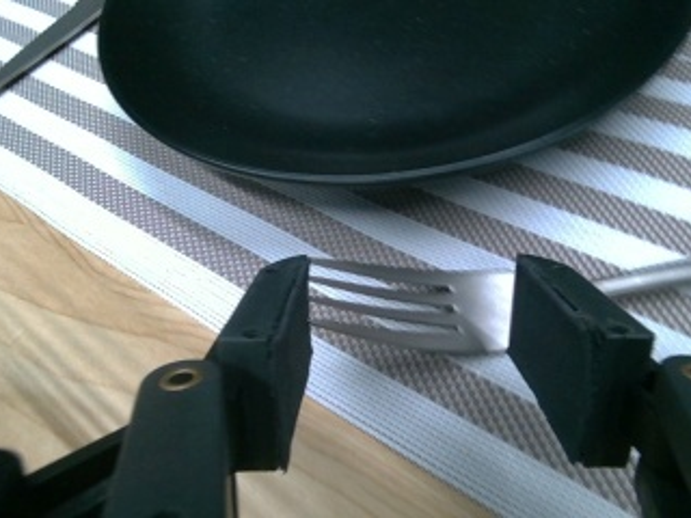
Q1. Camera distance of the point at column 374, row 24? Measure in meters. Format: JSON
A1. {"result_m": 0.180}

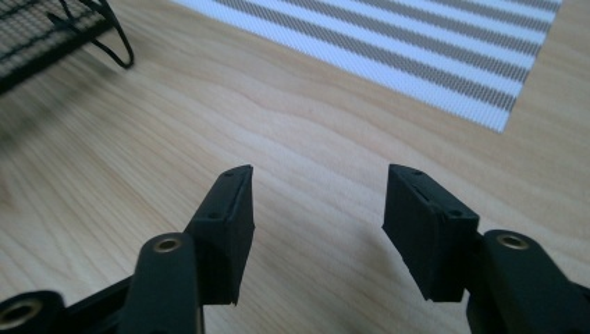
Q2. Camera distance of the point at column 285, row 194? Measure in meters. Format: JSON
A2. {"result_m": 0.130}

